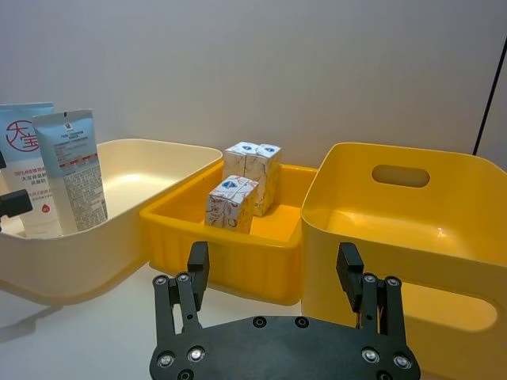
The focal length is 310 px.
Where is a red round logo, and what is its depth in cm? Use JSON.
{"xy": [21, 140], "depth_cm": 37.3}
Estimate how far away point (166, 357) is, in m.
0.111
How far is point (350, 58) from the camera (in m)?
0.440
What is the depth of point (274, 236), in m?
0.441
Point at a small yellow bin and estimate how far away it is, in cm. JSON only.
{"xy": [256, 265], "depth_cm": 30.6}
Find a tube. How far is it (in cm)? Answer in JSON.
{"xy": [66, 134], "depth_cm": 32.5}
